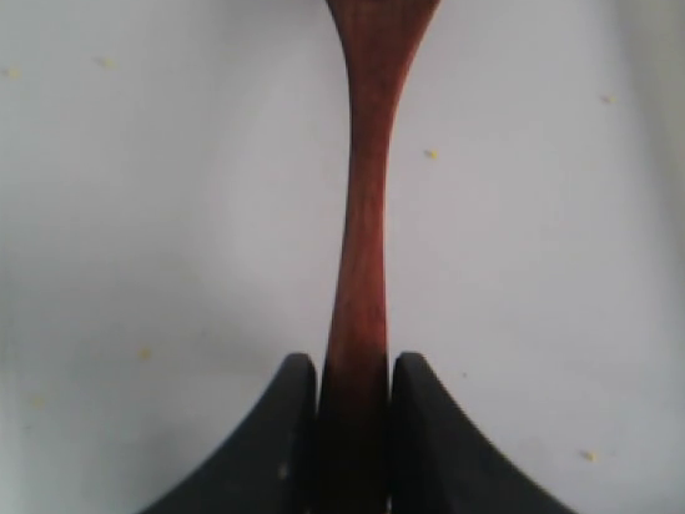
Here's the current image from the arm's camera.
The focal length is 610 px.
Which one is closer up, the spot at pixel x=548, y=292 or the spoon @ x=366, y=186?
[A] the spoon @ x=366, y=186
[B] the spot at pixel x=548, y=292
[A]
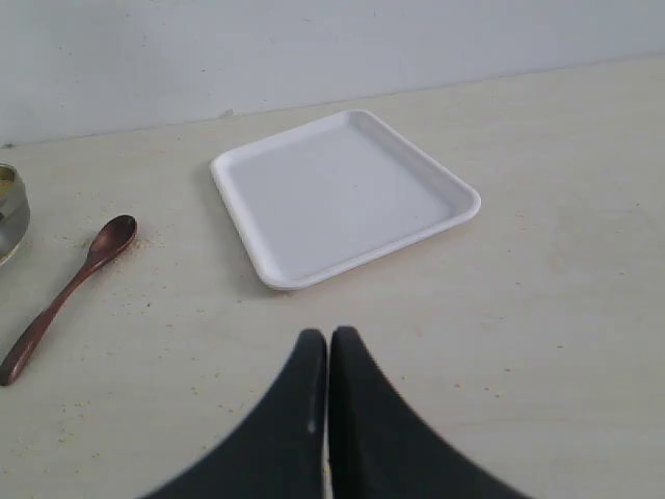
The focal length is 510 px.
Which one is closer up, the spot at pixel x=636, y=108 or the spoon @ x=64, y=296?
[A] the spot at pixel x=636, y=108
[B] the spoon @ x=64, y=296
[B]
